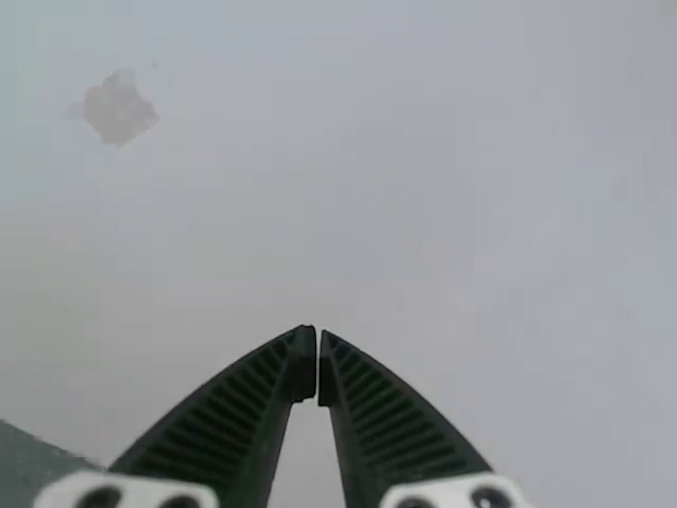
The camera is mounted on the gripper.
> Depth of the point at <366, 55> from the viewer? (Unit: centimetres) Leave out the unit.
37.8
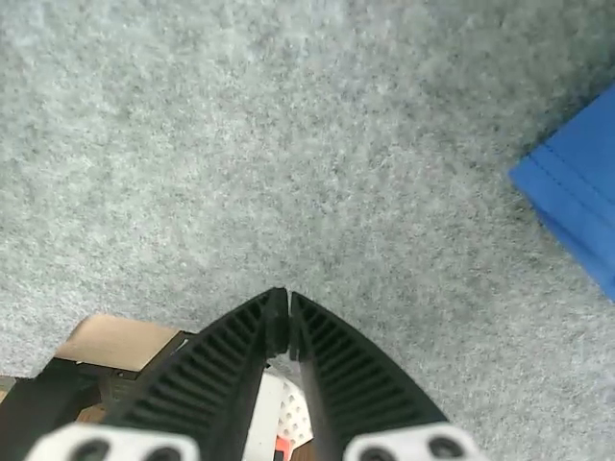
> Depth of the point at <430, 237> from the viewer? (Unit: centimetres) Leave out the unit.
19.8
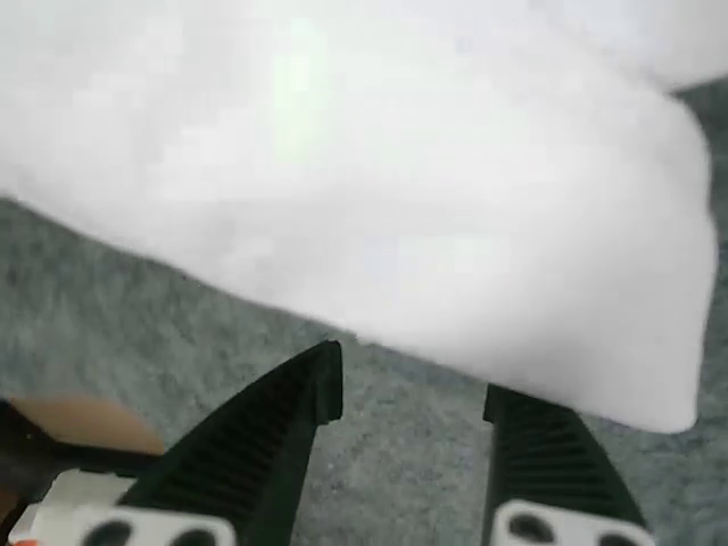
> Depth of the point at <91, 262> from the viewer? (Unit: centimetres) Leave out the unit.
12.5
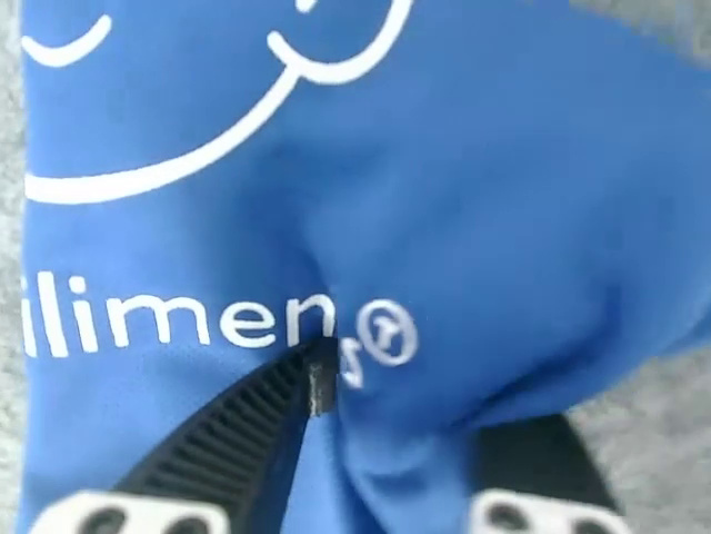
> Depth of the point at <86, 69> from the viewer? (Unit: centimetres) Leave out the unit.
9.1
